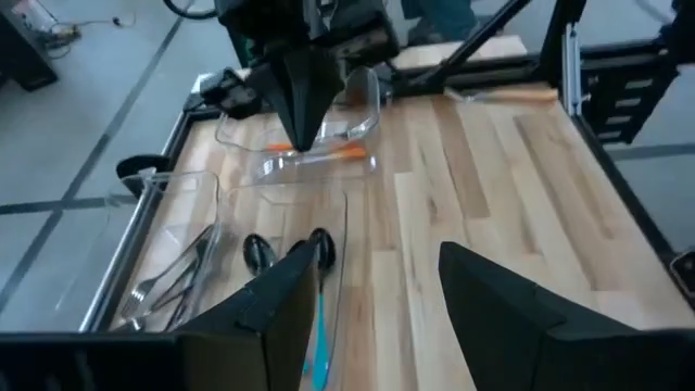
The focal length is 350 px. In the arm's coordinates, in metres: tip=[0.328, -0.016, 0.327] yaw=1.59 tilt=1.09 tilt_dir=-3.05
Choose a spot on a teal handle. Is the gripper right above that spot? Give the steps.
Teal handle: at (321, 345)
Going straight down, the gripper lands: below the picture
Error right in the picture: about -0.093 m
Error up in the picture: about 0.093 m
Picture right, in the arm's axes = (cos(yaw), sin(yaw)) = (cos(1.59), sin(1.59)) = (-0.019, 1.000)
Picture up, in the arm's axes = (-sin(yaw), cos(yaw)) = (-1.000, -0.019)
Move = error right * picture right + error up * picture up = -0.093 * (-0.019, 1.000) + 0.093 * (-1.000, -0.019) = (-0.091, -0.095) m
Target = tip + move = (0.328, -0.016) + (-0.091, -0.095) = (0.237, -0.111) m
Length of the move = sqrt((-0.091)^2 + (-0.095)^2) = 0.132 m
Lined up (within 0.02 m)? 0.132 >= 0.02, so no
